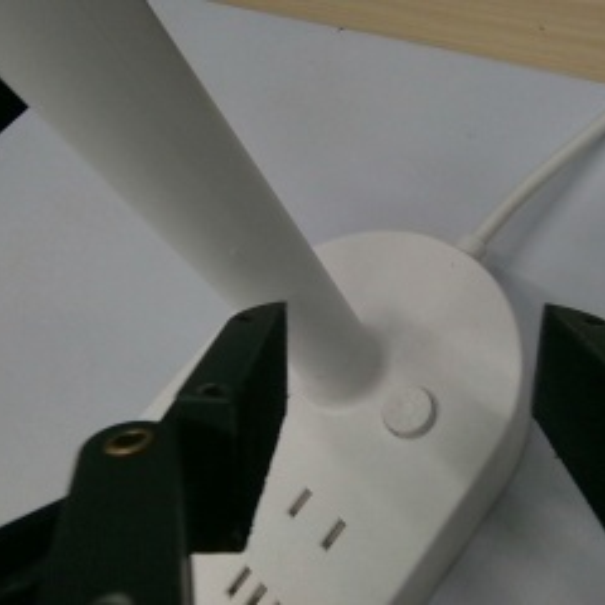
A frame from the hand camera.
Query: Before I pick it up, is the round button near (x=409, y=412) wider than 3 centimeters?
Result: nope
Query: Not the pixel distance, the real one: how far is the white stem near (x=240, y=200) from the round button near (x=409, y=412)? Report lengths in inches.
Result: 3.0 inches
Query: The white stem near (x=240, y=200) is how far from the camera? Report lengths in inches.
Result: 3.8 inches
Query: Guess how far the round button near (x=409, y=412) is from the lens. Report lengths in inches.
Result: 5.7 inches
